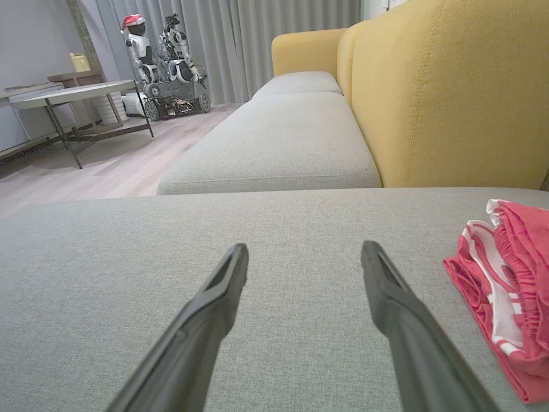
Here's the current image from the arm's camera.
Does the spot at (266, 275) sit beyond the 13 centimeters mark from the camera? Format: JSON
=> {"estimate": true}
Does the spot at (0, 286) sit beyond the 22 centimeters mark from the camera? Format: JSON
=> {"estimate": true}
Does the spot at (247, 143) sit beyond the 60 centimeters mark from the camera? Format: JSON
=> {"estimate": true}
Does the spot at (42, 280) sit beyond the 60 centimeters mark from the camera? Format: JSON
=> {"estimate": false}
